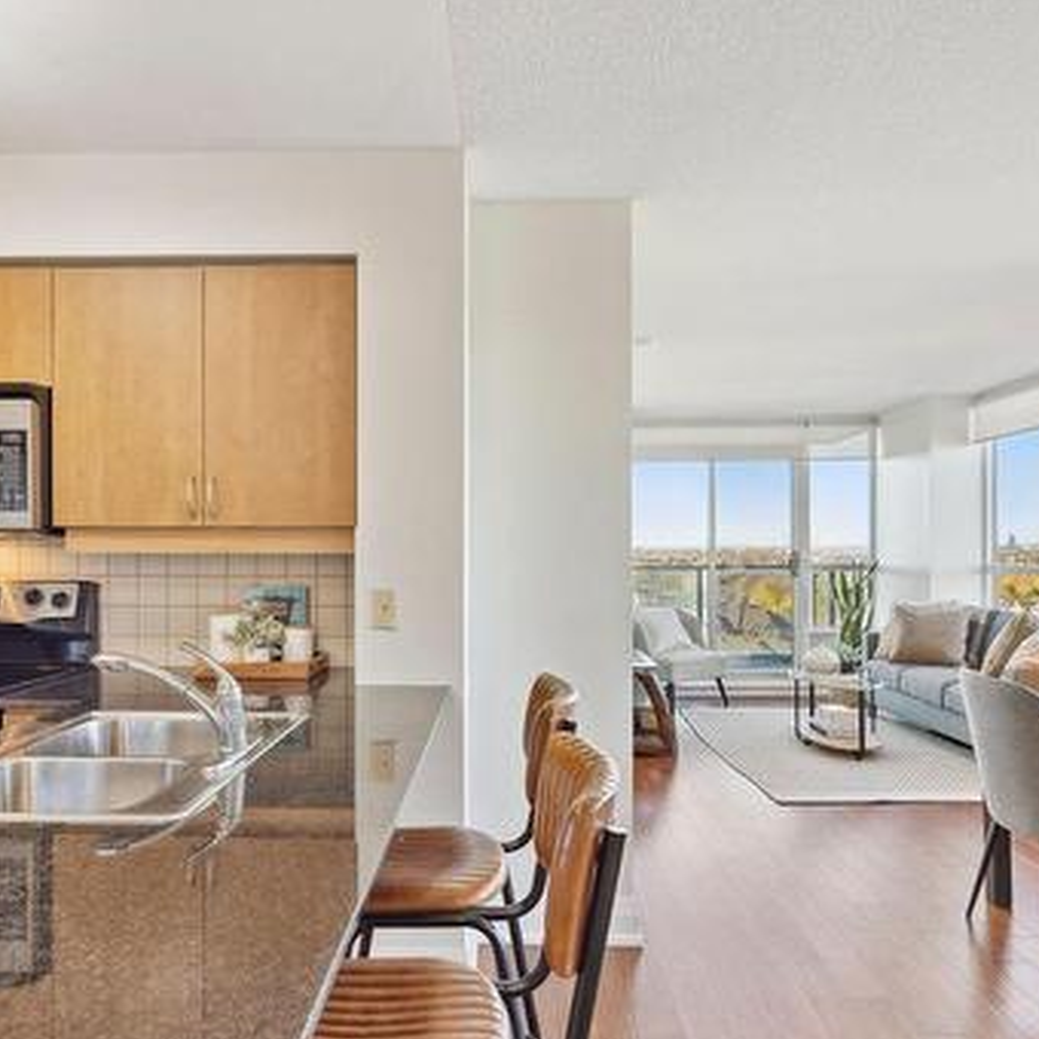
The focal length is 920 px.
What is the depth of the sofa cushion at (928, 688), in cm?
589.1
